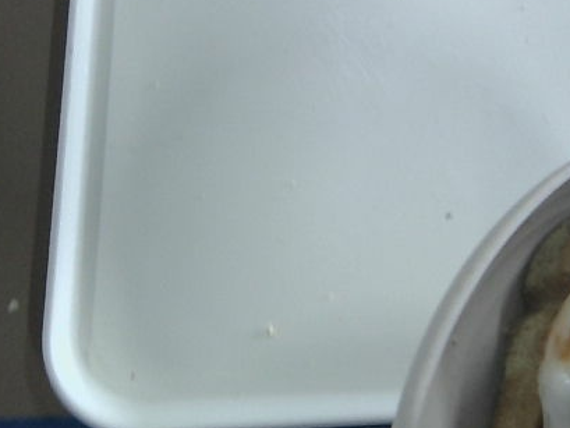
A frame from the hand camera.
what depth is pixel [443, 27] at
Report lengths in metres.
0.289 m
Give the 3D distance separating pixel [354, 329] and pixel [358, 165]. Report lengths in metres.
0.068 m
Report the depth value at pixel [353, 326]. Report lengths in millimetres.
265 mm
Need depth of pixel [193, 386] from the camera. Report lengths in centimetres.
24.9 cm
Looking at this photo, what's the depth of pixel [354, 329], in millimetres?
265 mm
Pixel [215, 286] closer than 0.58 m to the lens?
Yes
